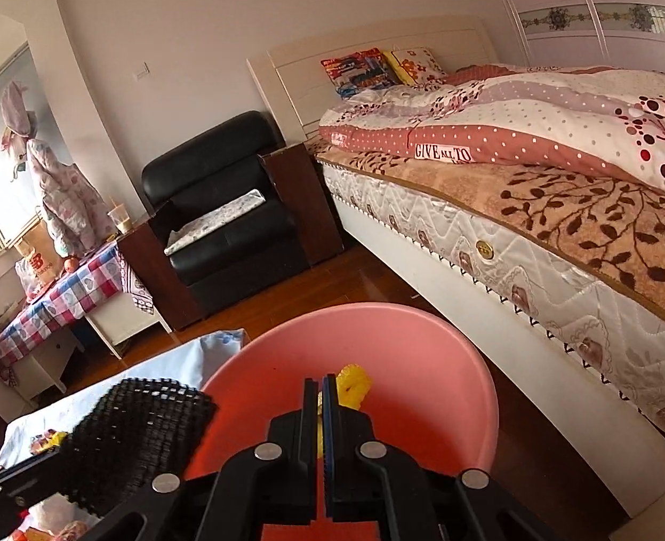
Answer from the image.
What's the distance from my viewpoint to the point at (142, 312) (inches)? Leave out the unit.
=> 55.2
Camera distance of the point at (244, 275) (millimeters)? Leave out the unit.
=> 1398
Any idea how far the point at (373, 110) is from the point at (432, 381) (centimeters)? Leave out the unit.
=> 116.0
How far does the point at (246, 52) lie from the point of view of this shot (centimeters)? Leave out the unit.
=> 164.1
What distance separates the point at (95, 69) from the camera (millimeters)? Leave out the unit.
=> 1373
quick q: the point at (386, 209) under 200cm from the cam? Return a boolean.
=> true
